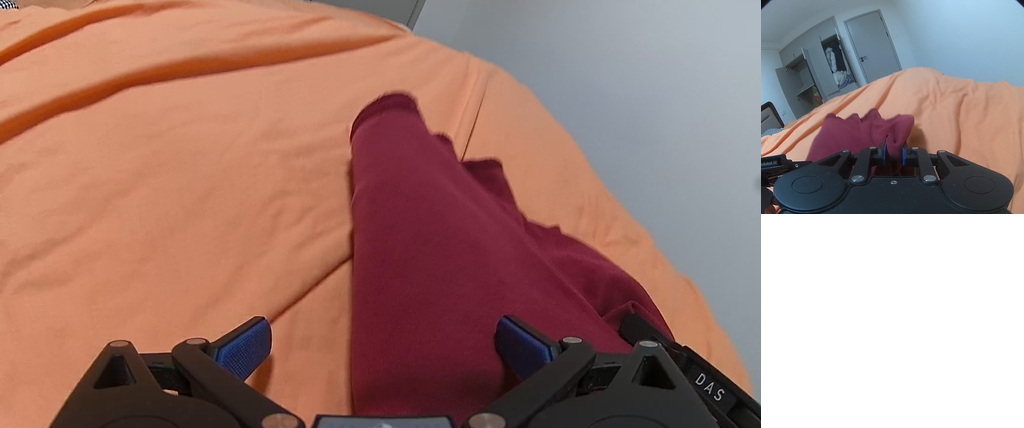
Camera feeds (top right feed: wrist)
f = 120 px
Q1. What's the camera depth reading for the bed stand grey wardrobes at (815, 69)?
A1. The z-distance from the camera to the bed stand grey wardrobes at (815, 69) is 2.36 meters.

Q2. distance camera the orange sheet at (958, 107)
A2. The depth of the orange sheet at (958, 107) is 0.26 meters.

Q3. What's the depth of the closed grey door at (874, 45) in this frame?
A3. Relative to the camera, the closed grey door at (874, 45) sits at a depth of 2.50 meters.

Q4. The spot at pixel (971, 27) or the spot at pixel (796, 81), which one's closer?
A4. Between the spot at pixel (971, 27) and the spot at pixel (796, 81), the nearer to the camera turns out to be the spot at pixel (971, 27).

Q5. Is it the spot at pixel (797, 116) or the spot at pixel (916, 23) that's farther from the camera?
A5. In this photo, of the spot at pixel (797, 116) and the spot at pixel (916, 23), the more distant one is the spot at pixel (797, 116).

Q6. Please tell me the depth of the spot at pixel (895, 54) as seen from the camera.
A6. Looking through the camera, the spot at pixel (895, 54) is about 2.66 meters away.

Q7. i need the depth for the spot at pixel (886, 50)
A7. The camera is separated from the spot at pixel (886, 50) by 2.59 meters.

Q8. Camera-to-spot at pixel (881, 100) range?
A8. The distance from the camera to the spot at pixel (881, 100) is 0.48 meters.

